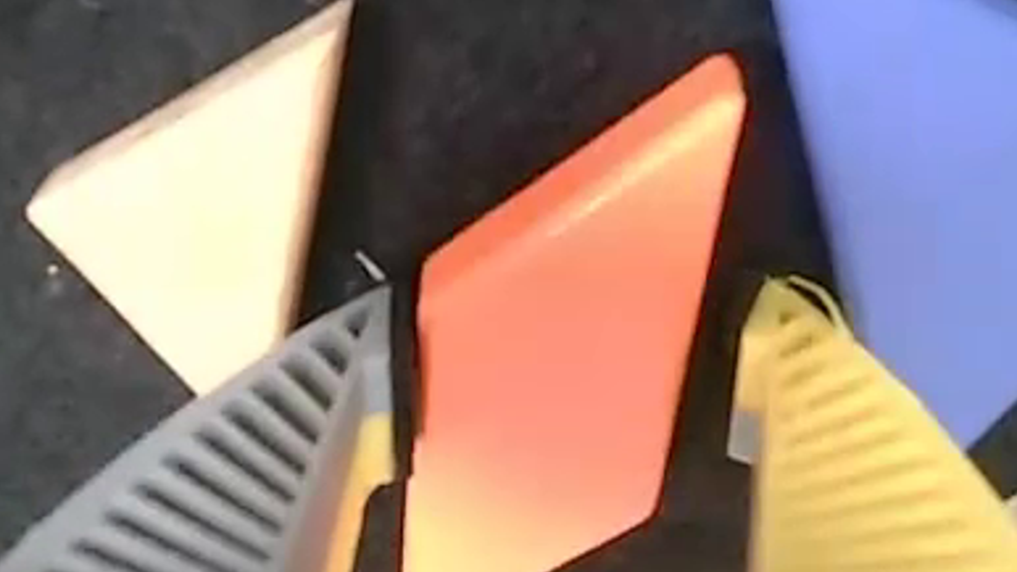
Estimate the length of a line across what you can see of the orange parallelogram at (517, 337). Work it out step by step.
True span ≈ 2.4 cm
Edge pixels: (418, 315), (682, 375)
Span in pixels = √((682 − 418)² + (375 − 315)²) = 271 px
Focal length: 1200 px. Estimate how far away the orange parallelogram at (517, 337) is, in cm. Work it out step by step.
Distance from the camera = focal length × true span / span in pixels = 1200 × 2.4 / 271 = 10.6 cm
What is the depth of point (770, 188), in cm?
10.6
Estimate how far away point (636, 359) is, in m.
0.107
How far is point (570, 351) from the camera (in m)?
0.107
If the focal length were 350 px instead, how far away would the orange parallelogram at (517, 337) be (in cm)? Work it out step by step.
Distance from the camera = focal length × true span / span in pixels = 350 × 2.4 / 271 = 3.1 cm
